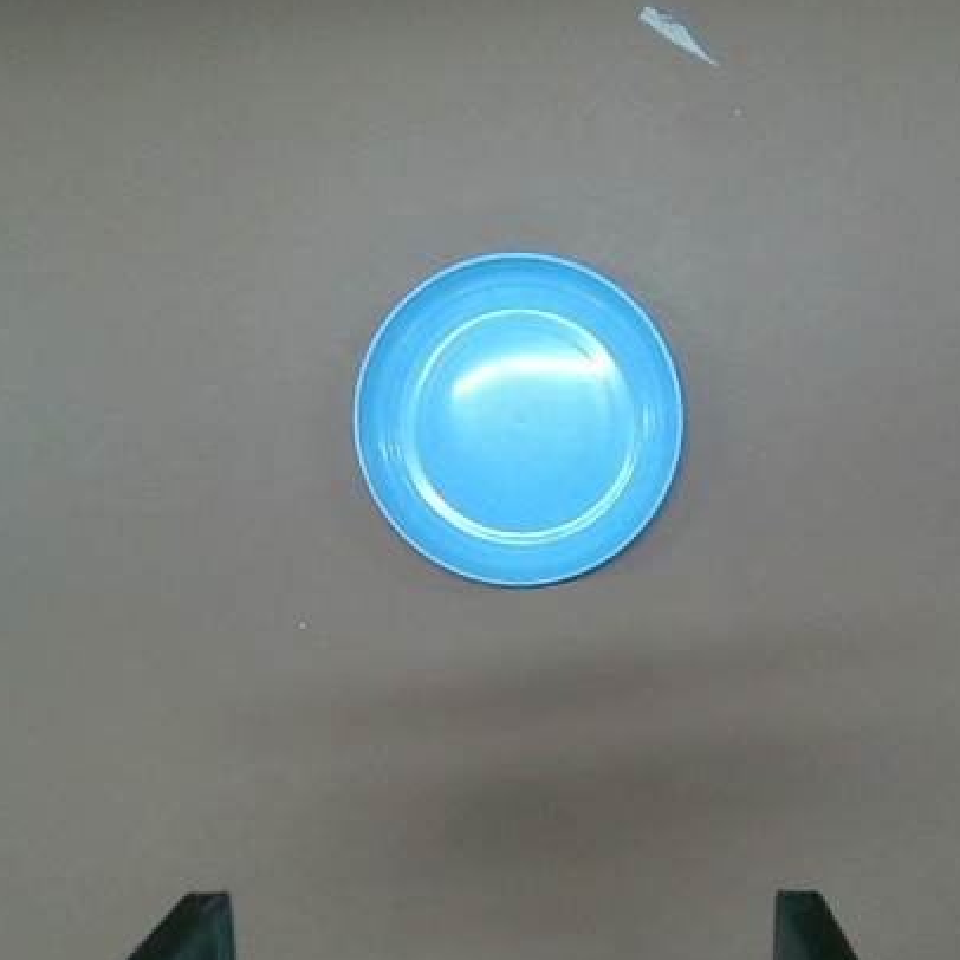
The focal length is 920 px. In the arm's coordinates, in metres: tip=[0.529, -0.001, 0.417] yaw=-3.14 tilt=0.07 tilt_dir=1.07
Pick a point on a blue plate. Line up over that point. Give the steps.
Blue plate: pixel (519, 412)
Going straight down, the gripper lands at: (571, 569)
Error right in the picture ~ -0.032 m
Error up in the picture ~ 0.096 m
Picture right, in the arm's axes = (cos(yaw), sin(yaw)) = (cos(-3.14), sin(-3.14)) = (-1.000, -0.002)
Picture up, in the arm's axes = (-sin(yaw), cos(yaw)) = (0.002, -1.000)
Move = error right * picture right + error up * picture up = -0.032 * (-1.000, -0.002) + 0.096 * (0.002, -1.000) = (0.032, -0.096) m
Goal = tip + move = (0.529, -0.001) + (0.032, -0.096) = (0.561, -0.097) m
Length of the move = sqrt(0.032**2 + (-0.096)**2) = 0.101 m
Lined up to begin with (within 0.02 m)? 0.101 >= 0.02, so no
